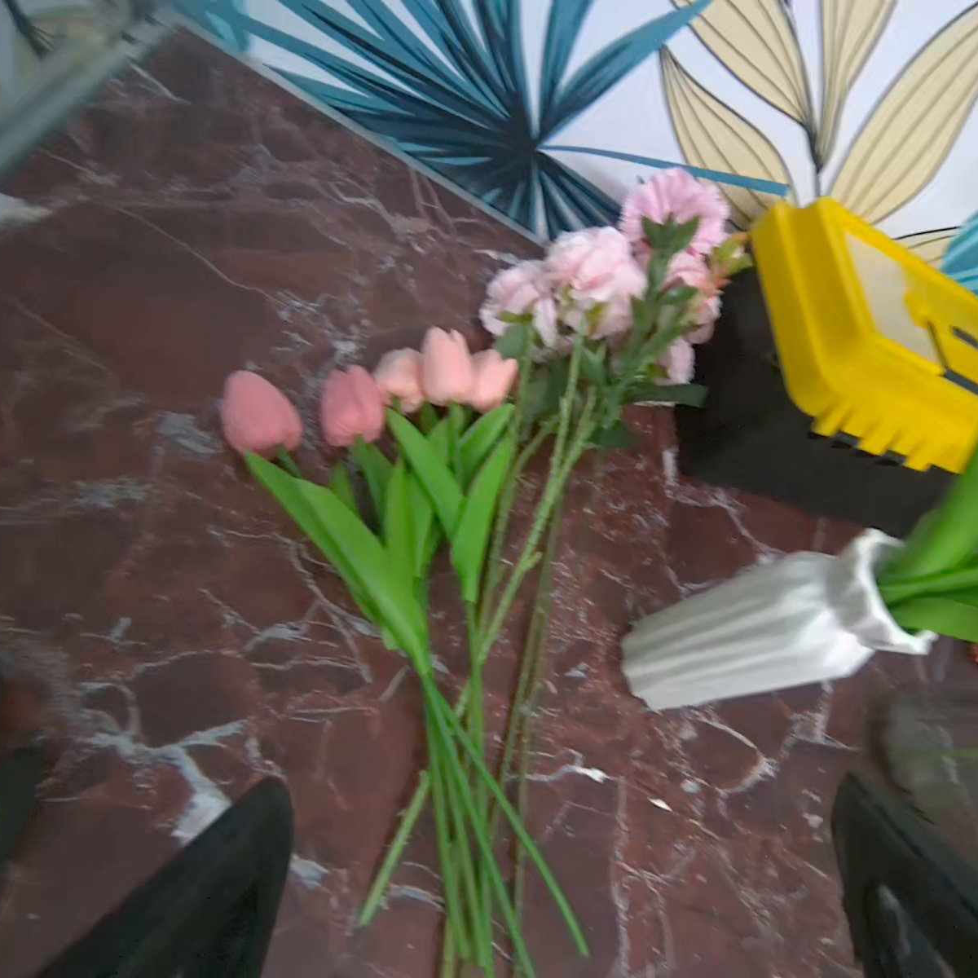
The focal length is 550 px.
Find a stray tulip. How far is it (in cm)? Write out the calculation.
Position in the image: (353, 398)
Edges: (343, 370), (357, 437)
Span in the image = √((357 - 343)² + (437 - 370)²) = 68 px
Physical span ≈ 3.9 cm
Depth = focal length · physical span / span in the image = 550 · 3.9 / 68 = 31.5 cm
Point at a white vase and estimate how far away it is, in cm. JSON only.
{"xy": [793, 623], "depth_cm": 26.1}
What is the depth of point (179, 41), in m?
0.401
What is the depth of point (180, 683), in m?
0.257
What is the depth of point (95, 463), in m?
0.275
